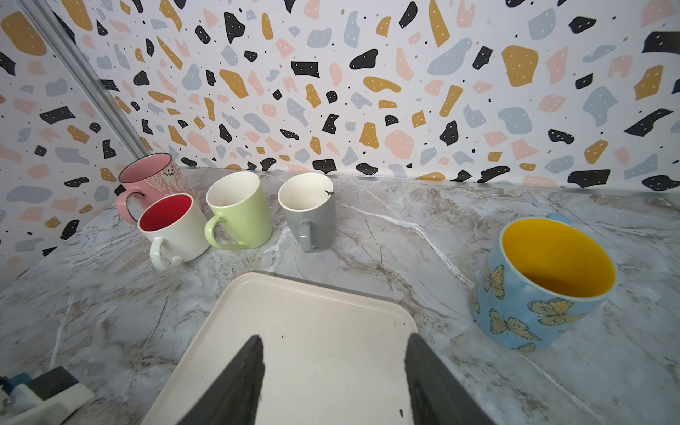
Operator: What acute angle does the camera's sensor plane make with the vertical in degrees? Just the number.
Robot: 43
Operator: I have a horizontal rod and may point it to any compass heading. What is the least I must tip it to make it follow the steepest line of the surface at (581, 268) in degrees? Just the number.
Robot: 85
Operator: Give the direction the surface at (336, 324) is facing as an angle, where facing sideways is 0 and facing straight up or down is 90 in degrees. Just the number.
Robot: 90
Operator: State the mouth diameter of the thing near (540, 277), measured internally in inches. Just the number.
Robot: 3.1
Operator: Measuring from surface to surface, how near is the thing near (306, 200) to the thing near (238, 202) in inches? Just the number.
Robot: 1.2
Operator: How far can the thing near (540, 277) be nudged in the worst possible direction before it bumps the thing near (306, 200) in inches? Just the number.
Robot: 7.3
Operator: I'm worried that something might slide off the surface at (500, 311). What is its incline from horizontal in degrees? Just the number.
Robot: 90
